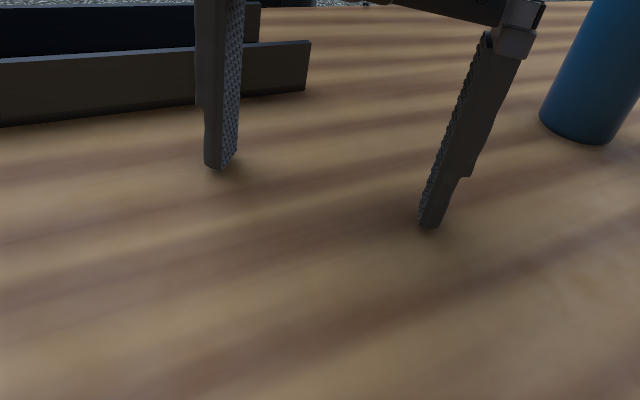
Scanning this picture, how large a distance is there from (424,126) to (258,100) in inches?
4.88

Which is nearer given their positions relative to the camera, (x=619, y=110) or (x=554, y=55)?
(x=619, y=110)

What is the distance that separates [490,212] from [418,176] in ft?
0.16

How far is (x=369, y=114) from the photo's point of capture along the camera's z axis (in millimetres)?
350

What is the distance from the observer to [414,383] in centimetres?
18.1

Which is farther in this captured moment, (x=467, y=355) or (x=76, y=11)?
(x=76, y=11)

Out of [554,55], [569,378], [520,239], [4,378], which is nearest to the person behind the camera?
[4,378]

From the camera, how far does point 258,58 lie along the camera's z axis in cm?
32.5

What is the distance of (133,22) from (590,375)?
0.36m

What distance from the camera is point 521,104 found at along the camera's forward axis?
40.9 centimetres

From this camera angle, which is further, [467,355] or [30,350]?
[467,355]

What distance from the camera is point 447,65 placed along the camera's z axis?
45.6 cm

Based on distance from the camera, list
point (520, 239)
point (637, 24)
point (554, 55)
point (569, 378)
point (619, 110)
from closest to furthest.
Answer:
point (569, 378) → point (520, 239) → point (637, 24) → point (619, 110) → point (554, 55)

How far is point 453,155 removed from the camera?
219mm

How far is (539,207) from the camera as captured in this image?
289mm

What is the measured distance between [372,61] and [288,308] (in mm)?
299

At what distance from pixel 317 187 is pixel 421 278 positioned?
80mm

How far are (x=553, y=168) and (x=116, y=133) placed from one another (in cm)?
29.1

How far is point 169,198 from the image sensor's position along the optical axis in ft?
0.79

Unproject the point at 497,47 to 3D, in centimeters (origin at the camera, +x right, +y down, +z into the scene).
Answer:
(7.1, -6.1, 18.6)

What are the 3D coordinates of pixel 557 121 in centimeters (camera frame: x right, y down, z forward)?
(18.5, -6.1, 36.5)

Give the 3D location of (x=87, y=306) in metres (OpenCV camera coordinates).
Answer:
(-0.092, 0.042, 0.184)

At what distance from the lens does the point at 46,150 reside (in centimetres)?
25.6
